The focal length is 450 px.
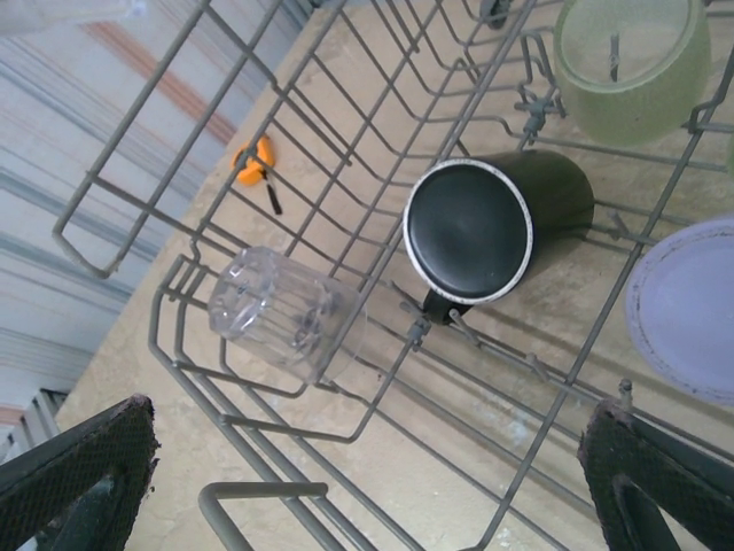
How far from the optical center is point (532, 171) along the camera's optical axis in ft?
0.793

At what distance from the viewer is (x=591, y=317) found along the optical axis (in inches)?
12.06

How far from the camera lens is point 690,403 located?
0.260 m

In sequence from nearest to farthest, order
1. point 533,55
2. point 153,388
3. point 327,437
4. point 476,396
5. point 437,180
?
1. point 437,180
2. point 327,437
3. point 476,396
4. point 533,55
5. point 153,388

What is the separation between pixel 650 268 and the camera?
0.157 metres

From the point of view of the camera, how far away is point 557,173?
0.258 metres

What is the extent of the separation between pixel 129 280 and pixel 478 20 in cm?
60.2

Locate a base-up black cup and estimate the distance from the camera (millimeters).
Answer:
[470,230], 247 millimeters

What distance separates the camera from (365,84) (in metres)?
0.549

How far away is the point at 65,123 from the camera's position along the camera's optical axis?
575 millimetres

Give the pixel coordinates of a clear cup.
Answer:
(275, 310)

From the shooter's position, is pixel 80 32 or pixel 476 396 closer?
pixel 476 396

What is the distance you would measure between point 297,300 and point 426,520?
175mm

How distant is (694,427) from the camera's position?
255 millimetres

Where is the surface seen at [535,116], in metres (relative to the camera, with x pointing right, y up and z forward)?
(0.135, 0.123, 0.355)

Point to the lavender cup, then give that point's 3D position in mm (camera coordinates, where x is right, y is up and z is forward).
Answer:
(694, 310), at (109, -12, 148)

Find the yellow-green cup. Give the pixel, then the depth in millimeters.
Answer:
(631, 63), 204 millimeters

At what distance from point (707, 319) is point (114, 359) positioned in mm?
634

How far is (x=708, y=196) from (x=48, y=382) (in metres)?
0.819

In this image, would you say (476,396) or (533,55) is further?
(533,55)

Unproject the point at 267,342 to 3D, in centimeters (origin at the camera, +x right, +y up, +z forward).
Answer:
(-6.4, -4.6, 29.7)
